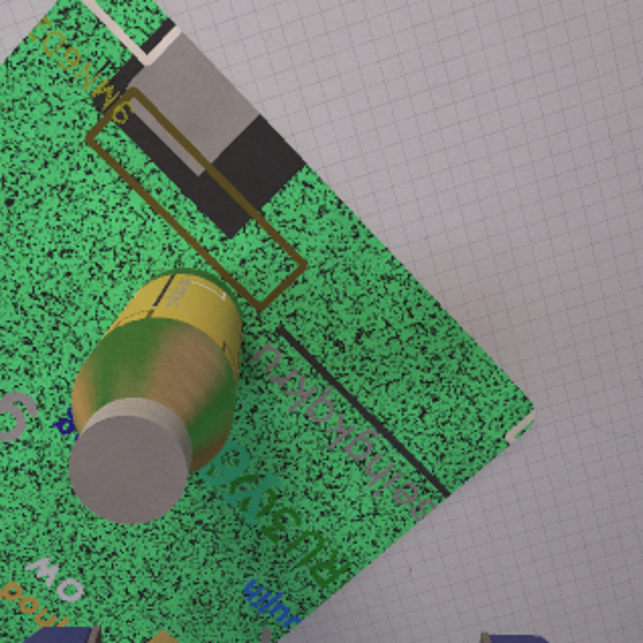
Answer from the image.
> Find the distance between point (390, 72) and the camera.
Somewhere near 0.314 m.
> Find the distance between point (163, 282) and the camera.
Somewhere near 0.297 m.
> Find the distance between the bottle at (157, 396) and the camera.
Somewhere near 0.206 m.
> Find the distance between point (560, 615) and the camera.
Somewhere near 0.384 m.
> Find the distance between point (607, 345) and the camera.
Somewhere near 0.351 m.
